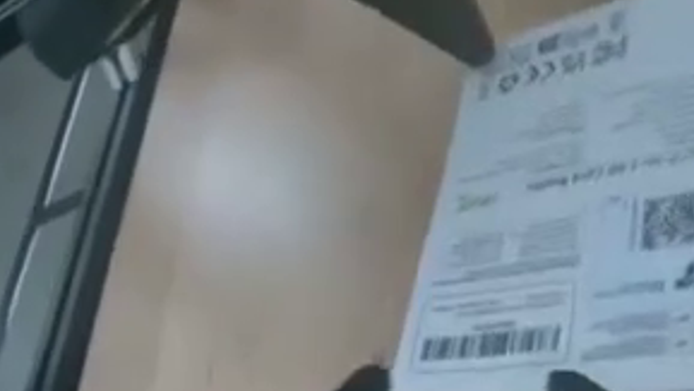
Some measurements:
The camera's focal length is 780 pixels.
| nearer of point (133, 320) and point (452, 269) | point (452, 269) |
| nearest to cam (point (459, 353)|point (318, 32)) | point (459, 353) |
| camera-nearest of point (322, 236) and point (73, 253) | point (322, 236) |
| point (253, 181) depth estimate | 12 inches |
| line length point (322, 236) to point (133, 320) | 4 inches |
